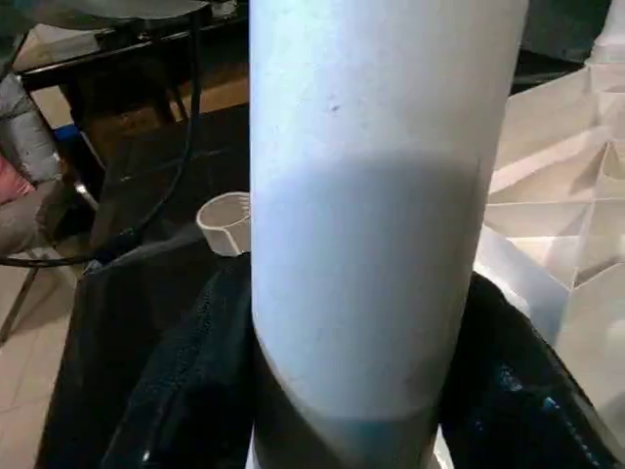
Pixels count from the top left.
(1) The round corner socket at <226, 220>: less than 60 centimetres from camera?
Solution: Yes.
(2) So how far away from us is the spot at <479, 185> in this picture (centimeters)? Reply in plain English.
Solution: About 6.1 centimetres.
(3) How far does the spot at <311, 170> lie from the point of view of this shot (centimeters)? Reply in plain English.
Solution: Its depth is about 5.8 centimetres.
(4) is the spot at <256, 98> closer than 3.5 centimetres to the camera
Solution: No.
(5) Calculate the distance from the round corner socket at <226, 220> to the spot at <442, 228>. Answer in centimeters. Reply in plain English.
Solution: About 32.0 centimetres, straight-line.
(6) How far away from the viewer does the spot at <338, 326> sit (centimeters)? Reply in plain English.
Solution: The spot at <338, 326> sits about 6.4 centimetres away.
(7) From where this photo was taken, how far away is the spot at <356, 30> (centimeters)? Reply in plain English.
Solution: I'd say 5.0 centimetres.
